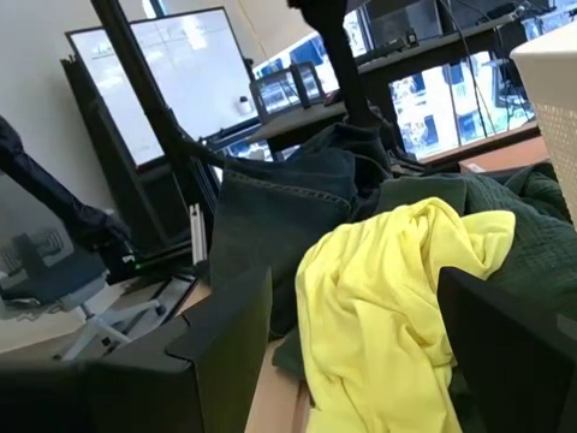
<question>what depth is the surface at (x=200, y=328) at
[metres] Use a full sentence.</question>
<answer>Along the camera's viewing axis, the surface at (x=200, y=328) is 0.069 m out.</answer>
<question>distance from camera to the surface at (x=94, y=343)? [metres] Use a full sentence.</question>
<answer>The surface at (x=94, y=343) is at a depth of 2.844 m.</answer>
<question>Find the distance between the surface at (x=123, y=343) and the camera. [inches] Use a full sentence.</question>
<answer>The surface at (x=123, y=343) has a depth from the camera of 106.6 in.</answer>
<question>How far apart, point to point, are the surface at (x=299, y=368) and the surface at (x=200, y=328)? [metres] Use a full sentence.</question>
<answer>From the surface at (x=299, y=368) to the surface at (x=200, y=328) it is 0.325 m.</answer>
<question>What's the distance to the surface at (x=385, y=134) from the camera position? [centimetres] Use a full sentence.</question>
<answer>From the viewpoint of this photo, the surface at (x=385, y=134) is 70.8 cm away.</answer>
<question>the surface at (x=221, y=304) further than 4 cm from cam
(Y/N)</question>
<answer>Y</answer>
